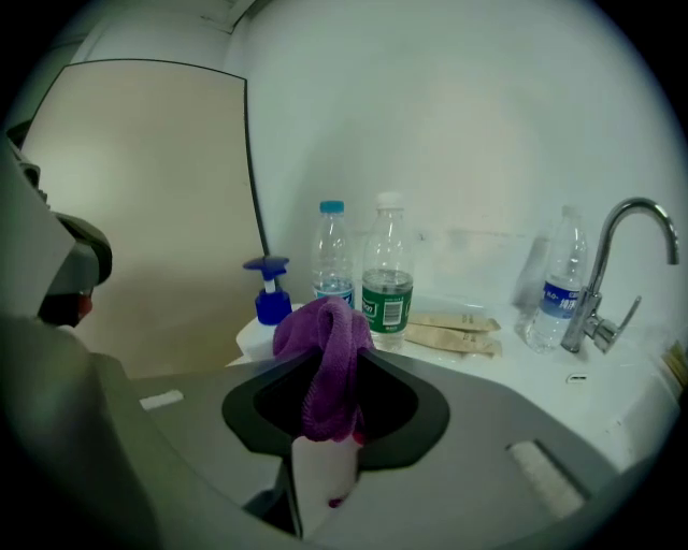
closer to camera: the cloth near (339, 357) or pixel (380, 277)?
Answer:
The cloth near (339, 357), I think.
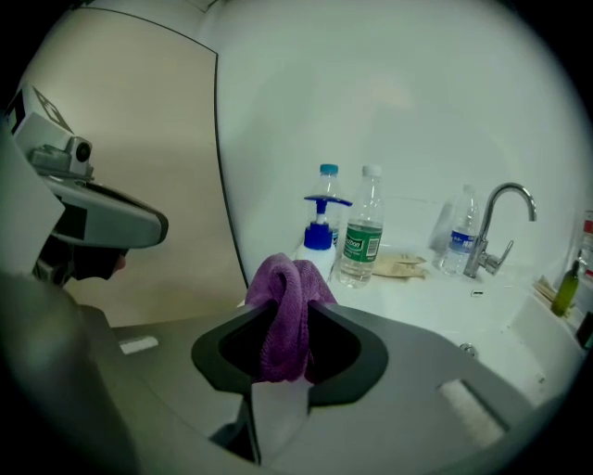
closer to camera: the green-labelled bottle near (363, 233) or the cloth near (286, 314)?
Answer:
The cloth, I think.
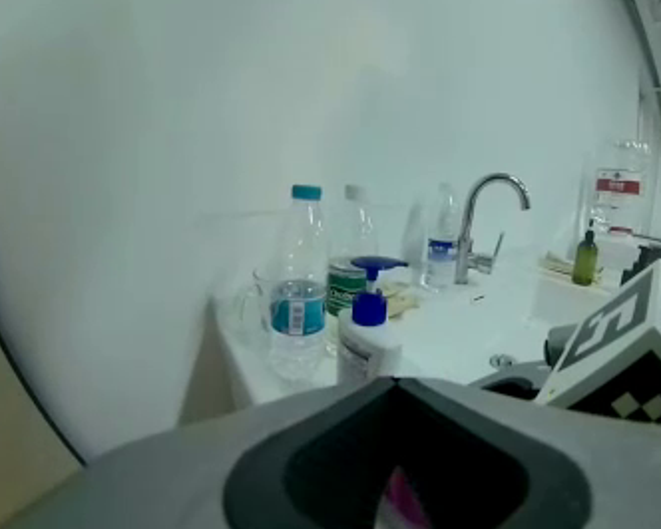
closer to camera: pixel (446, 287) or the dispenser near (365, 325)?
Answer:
The dispenser near (365, 325), I think.
